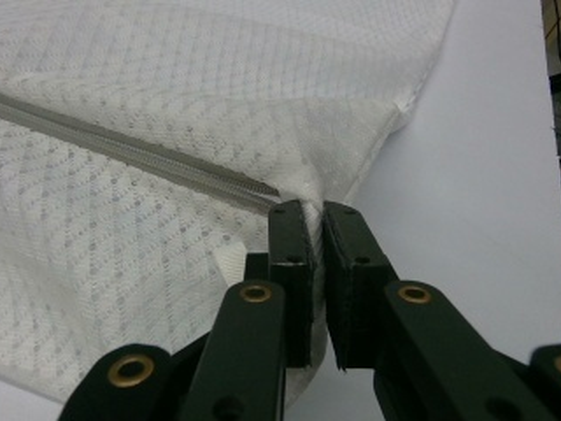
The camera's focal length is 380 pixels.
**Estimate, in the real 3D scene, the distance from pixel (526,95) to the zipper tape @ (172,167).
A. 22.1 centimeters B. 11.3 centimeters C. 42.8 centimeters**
A

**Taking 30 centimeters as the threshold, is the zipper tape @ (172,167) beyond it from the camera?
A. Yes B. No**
B

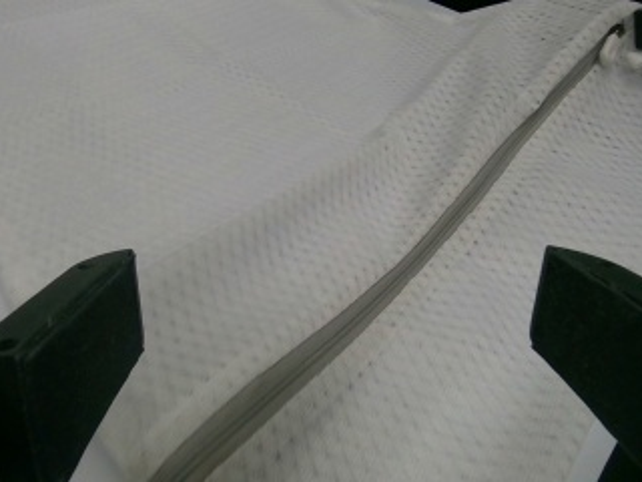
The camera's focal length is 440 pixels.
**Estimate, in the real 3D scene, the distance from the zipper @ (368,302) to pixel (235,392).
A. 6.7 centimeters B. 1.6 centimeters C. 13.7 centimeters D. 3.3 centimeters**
A

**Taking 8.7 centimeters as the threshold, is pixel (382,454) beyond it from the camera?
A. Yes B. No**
A

